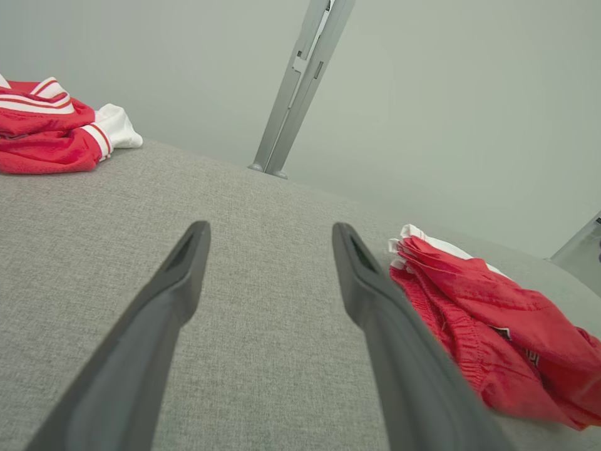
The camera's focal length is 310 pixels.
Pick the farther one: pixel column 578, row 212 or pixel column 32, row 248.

pixel column 578, row 212

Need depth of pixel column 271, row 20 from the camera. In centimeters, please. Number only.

56.6

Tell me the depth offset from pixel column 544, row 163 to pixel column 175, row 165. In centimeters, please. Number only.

-49.8

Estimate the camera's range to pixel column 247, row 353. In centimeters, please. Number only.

19.5

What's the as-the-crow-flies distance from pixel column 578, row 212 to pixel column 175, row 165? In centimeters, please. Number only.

113.4

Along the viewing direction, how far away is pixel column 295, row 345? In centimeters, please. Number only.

21.4

